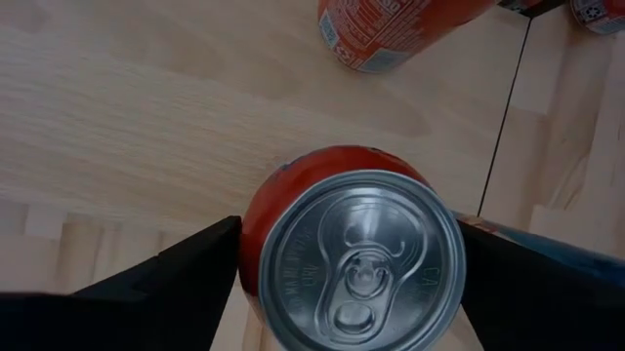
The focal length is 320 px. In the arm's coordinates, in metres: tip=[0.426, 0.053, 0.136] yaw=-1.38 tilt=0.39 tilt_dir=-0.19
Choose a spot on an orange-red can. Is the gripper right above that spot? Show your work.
Orange-red can: at (356, 258)
Going straight down, the gripper lands at: (343, 233)
Error right in the image ≈ -0.003 m
Error up in the image ≈ -0.003 m
Image right, in the arm's axes = (cos(yaw), sin(yaw)) = (cos(-1.38), sin(-1.38)) = (0.190, -0.982)
Image up, in the arm's axes = (-sin(yaw), cos(yaw)) = (0.982, 0.190)
Move = error right × image right + error up × image up = -0.003 × (0.190, -0.982) + (-0.003) × (0.982, 0.190) = (-0.004, 0.002) m
Goal = tip + move = (0.426, 0.053) + (-0.004, 0.002) = (0.422, 0.055) m
Distance to move = √((-0.004)² + 0.002²) = 0.004 m
Lined up (within 0.02 m)? 0.004 < 0.02, so yes
